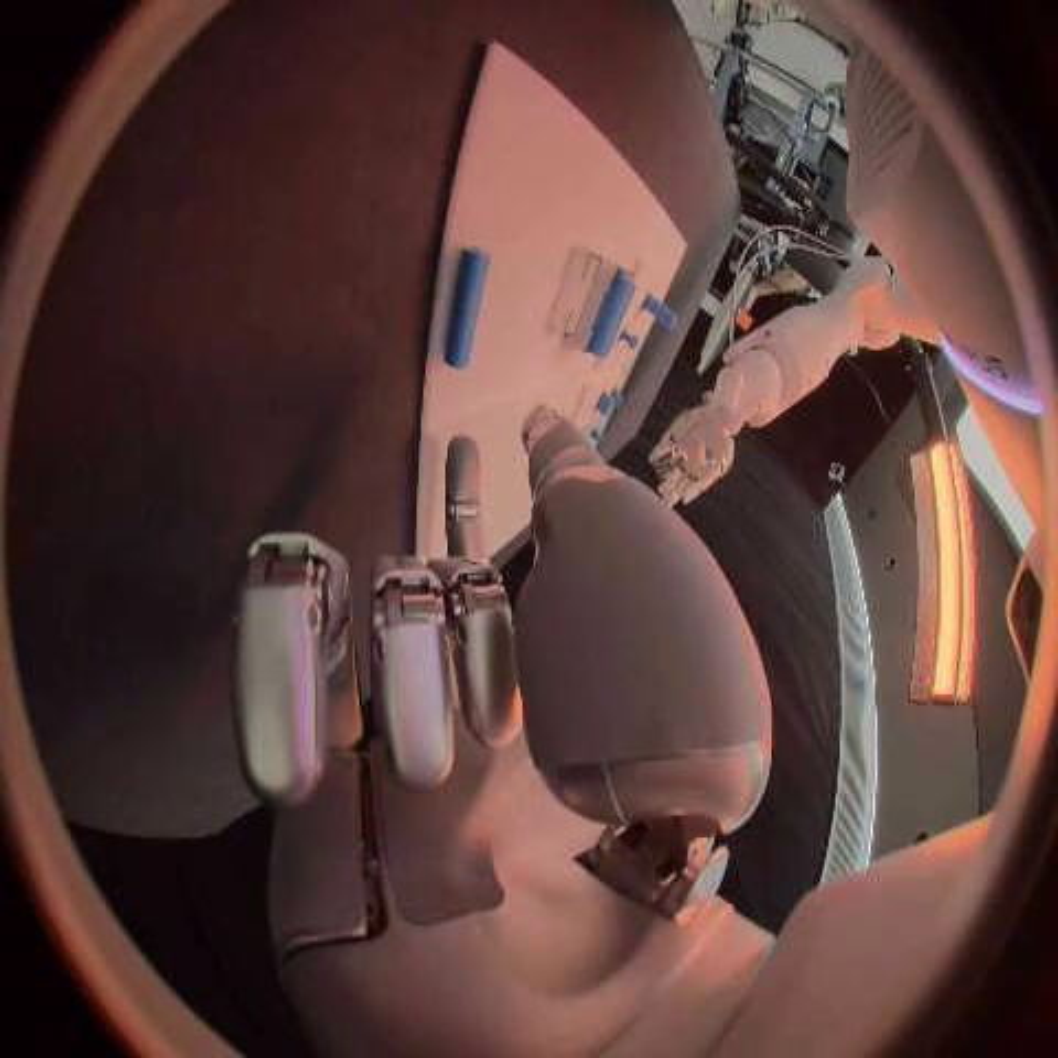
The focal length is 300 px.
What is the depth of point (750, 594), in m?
1.20
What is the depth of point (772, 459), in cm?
196.4
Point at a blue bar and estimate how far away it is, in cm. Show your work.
Position in the image: (466, 305)
Endpoints: (454, 366), (476, 249)
Span in pixels = √((476 − 454)² + (366 − 249)²) = 119 px
Real span ≈ 4.8 cm
Depth = focal length × real span / span in pixels = 300 × 4.8 / 119 = 12.1 cm
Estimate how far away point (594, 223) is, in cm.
17.1
